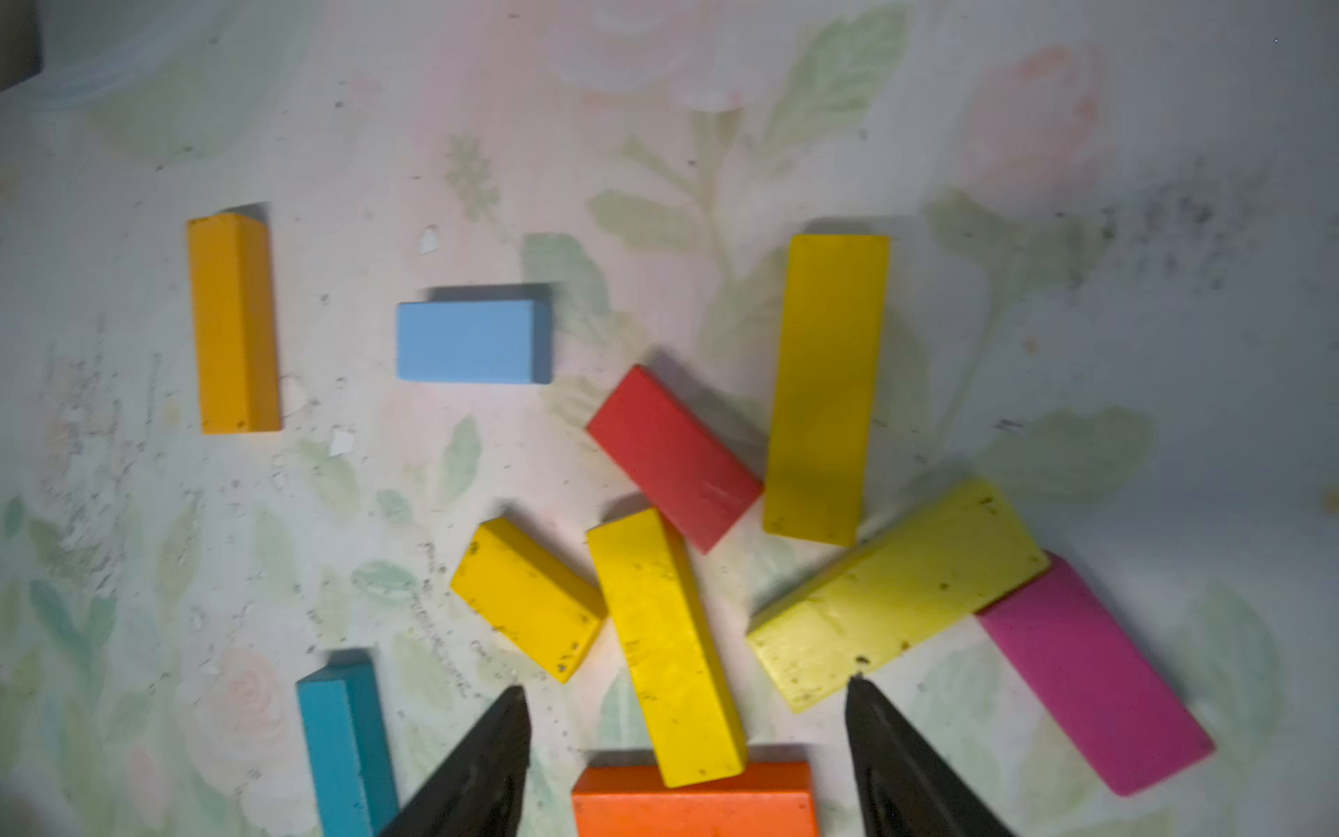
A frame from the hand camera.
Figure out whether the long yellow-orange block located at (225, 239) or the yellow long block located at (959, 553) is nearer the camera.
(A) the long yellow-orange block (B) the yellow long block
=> (B) the yellow long block
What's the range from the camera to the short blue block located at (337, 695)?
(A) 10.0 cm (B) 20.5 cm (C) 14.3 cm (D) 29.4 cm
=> (B) 20.5 cm
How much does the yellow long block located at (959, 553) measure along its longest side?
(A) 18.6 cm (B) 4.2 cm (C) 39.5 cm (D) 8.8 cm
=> (D) 8.8 cm
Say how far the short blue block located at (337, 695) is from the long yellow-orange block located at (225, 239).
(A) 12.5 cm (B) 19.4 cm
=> (B) 19.4 cm
